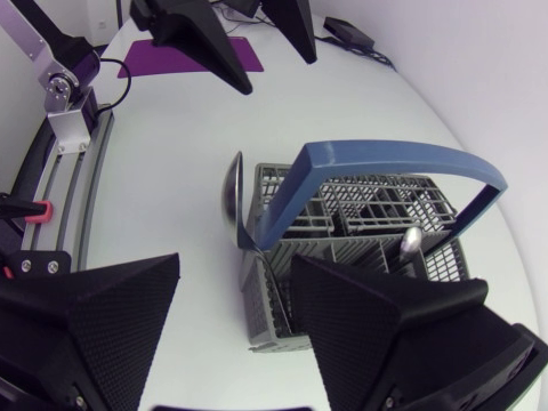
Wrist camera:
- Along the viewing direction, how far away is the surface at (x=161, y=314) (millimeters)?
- ~88 mm.
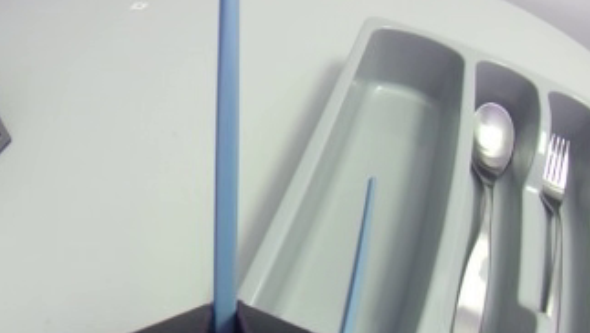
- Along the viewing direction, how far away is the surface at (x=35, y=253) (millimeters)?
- ~229 mm.
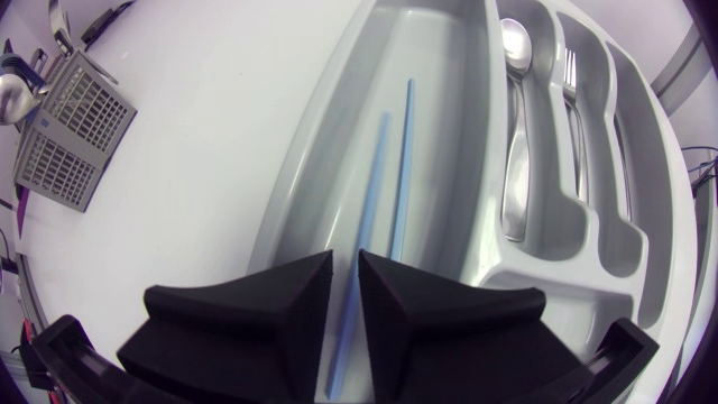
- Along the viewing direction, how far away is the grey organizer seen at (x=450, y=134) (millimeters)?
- ~154 mm.
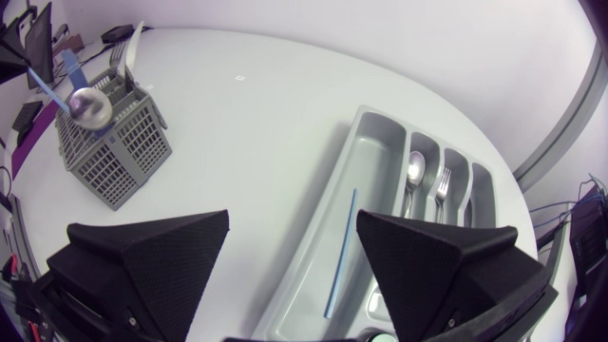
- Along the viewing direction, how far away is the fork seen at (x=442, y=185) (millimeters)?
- ~296 mm.
